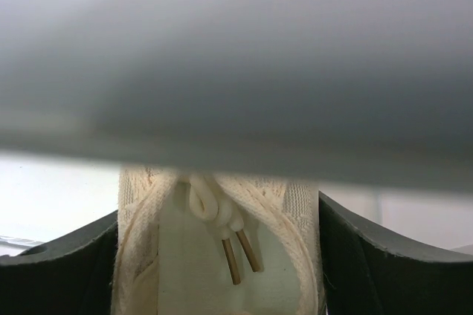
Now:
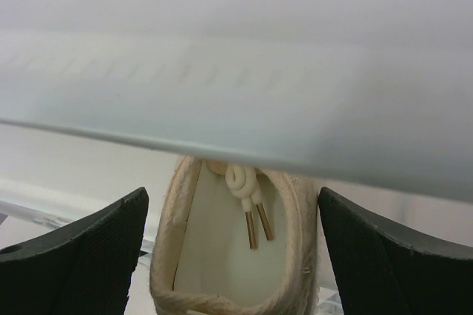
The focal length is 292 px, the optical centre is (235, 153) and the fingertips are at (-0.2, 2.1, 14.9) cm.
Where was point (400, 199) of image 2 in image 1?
[373, 199]
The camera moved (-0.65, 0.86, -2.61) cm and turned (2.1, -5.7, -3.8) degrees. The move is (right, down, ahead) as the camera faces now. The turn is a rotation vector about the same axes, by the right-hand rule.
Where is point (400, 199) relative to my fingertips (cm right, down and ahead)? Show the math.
Same point in image 1: (373, 199)
Lens distortion: small
With the camera's turn undone = (373, 199) rotated by (-2.1, 5.7, 3.8) degrees = (408, 223)
Shift in y = 223 - 199 = 24 px
Pixels from centre = 223 - 153 = 70 px
Depth = (focal length * move down - pixels from centre * move ahead) / shift = (292 * 0.86 - 70 * (-2.61)) / 24 = (251.12 - (-182.7)) / 24 = 433.82 / 24 = 18.1 cm
Right of the camera = (x - centre x) * depth / focal length = (400 - 235) * 18.1 / 292 = 10.2 cm
Down from the camera = (y - centre y) * depth / focal length = (199 - 153) * 18.1 / 292 = 2.9 cm
From the fingertips = (right, down, depth) - fingertips = (10.2, 2.9, 18.1) - (-0.2, 2.1, 14.9) = (10.4, 0.8, 3.2) cm
Would closing now pinch that exact spot? no
